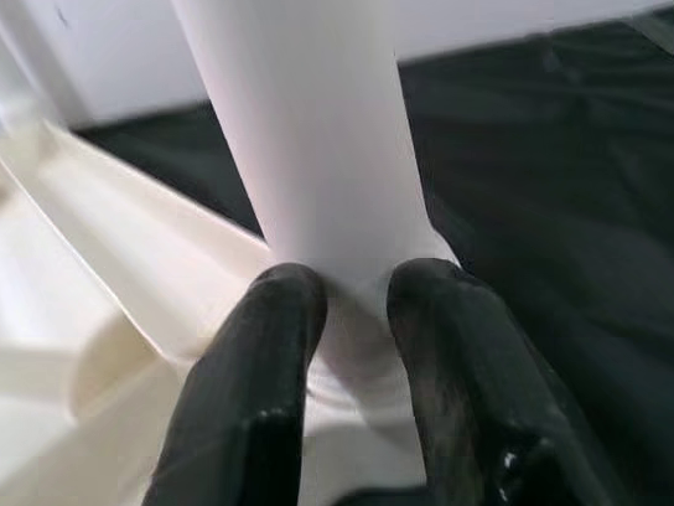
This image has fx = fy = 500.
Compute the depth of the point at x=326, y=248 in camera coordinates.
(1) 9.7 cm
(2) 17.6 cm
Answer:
(1) 9.7 cm
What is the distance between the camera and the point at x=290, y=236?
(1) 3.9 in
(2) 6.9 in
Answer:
(1) 3.9 in
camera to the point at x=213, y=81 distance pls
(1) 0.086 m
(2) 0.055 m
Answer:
(1) 0.086 m
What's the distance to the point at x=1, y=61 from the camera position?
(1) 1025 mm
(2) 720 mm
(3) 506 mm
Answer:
(3) 506 mm
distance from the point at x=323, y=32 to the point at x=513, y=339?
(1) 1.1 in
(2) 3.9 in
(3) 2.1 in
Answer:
(3) 2.1 in
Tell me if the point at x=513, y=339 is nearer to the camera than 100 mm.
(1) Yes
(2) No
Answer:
(1) Yes
